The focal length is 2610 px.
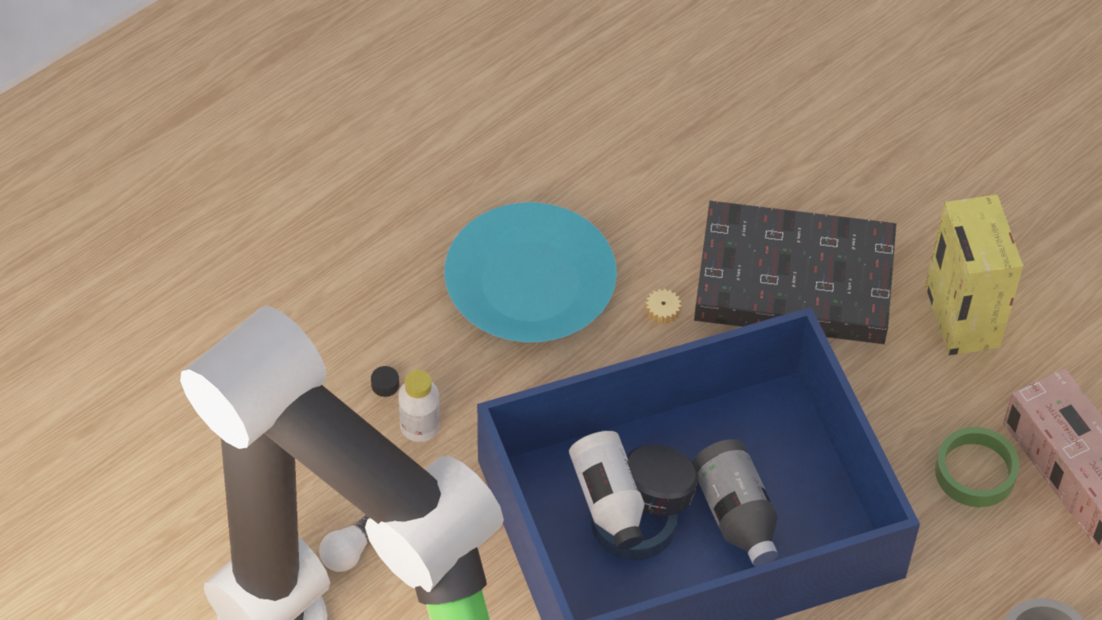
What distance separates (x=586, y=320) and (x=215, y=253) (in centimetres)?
45.9

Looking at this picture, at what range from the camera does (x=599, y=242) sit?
3.125 meters

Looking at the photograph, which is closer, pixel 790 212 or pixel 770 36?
pixel 790 212

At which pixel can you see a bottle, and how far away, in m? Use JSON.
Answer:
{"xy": [609, 486], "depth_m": 2.826}

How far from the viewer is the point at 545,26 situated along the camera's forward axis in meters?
3.347

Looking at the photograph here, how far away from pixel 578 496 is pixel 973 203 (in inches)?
22.18

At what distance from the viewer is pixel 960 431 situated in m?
2.978

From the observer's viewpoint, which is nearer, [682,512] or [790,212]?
[682,512]

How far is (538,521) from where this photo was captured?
9.597 feet

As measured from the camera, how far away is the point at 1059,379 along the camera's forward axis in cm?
296.9

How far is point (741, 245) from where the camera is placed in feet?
10.206

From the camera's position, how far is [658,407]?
3.000m

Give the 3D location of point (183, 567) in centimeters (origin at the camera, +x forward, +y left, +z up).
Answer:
(288.7, 40.8, -28.6)

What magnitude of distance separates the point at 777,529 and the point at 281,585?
58.2 centimetres

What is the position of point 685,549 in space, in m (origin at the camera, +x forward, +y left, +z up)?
(2.908, -0.151, -0.267)

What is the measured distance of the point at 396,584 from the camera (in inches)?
113.35

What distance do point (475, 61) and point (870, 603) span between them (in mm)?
894
